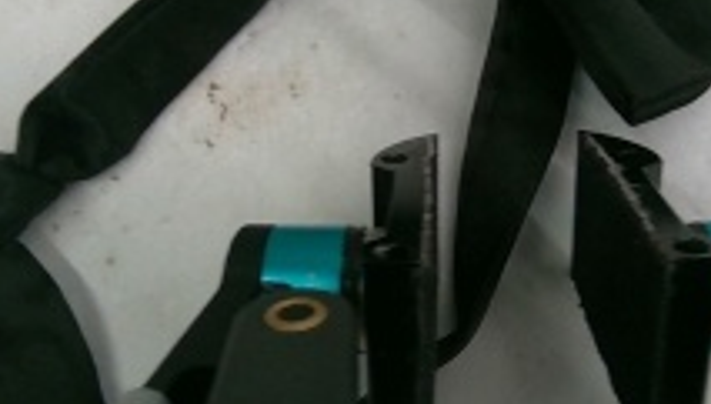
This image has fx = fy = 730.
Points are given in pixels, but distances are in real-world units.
The distance from the spot at pixel [288, 91] to the spot at pixel [529, 242] is 4.8 centimetres.
From the look of it, the spot at pixel [709, 25] is 10.5 centimetres from the camera.
Looking through the camera, the spot at pixel [529, 242] is about 11.1 centimetres away.
The spot at pixel [362, 218] has a depth from the camera of 11.6 centimetres.
The camera depth at the spot at pixel [288, 91] is 12.5 centimetres.
Measured from the camera, the spot at pixel [61, 322] is 11.6 centimetres away.
The spot at pixel [549, 338] appears at a camera distance of 10.7 centimetres.
